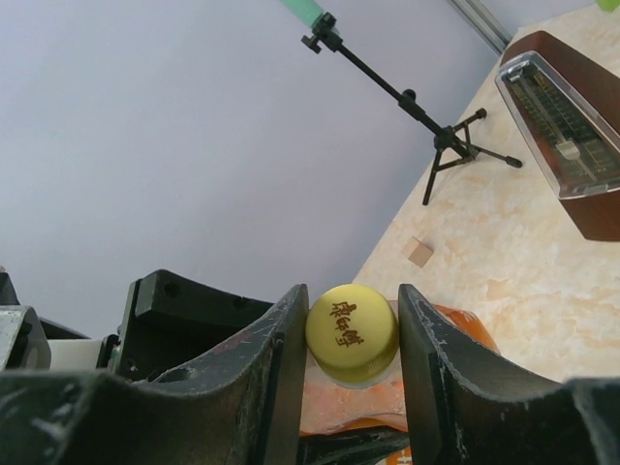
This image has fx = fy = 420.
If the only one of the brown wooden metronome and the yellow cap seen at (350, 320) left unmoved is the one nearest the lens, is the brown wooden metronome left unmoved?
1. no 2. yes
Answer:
1. no
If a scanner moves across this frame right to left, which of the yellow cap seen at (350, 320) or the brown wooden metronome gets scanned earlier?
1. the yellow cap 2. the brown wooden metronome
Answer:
2. the brown wooden metronome
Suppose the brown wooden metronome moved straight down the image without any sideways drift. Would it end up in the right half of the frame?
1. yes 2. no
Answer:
1. yes
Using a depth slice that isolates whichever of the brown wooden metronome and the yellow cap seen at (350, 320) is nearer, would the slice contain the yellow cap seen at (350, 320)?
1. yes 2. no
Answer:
1. yes
